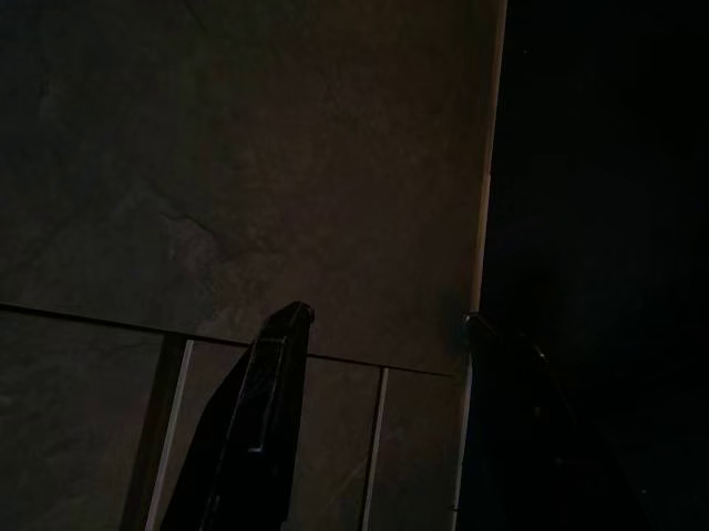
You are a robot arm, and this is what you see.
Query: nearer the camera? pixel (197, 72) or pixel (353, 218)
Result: pixel (197, 72)
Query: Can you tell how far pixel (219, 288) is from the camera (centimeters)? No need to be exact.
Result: 30 cm
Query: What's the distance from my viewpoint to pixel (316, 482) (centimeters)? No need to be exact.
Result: 39 cm
